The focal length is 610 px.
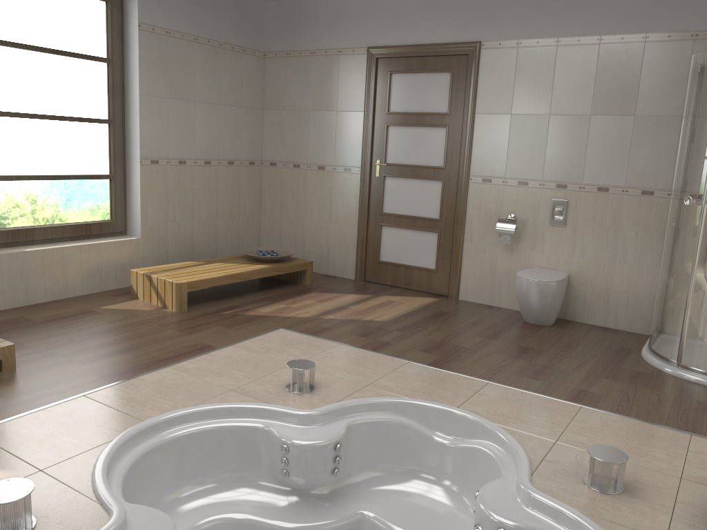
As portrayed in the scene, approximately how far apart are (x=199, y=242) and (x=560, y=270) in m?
3.22

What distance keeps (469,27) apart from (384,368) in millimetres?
2984

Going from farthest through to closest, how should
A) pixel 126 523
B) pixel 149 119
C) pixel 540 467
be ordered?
pixel 149 119 → pixel 540 467 → pixel 126 523

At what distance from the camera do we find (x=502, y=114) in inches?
193

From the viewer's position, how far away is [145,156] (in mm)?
5099

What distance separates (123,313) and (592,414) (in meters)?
3.14

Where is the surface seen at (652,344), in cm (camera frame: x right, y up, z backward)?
(193, -51, -395)

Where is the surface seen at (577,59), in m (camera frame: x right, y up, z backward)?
(1.66, 1.53, -4.53)

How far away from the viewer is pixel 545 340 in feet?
13.9

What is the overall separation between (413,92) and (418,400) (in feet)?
10.3

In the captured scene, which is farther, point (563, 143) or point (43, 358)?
point (563, 143)

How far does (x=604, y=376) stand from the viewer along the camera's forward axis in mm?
3603

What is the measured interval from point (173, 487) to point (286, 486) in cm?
51

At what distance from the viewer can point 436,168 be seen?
528 cm

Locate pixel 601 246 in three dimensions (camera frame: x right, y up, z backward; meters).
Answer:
(1.87, 0.14, -4.61)

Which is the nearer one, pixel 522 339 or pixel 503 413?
pixel 503 413

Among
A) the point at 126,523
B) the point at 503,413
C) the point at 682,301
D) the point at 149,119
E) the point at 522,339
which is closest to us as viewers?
the point at 126,523

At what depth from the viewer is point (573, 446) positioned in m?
2.71

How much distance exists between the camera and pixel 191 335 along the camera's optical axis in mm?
3960

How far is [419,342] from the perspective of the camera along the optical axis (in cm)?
405

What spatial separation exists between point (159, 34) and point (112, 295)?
2.18m

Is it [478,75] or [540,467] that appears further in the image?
[478,75]

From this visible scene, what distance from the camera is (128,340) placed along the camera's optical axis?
379 cm
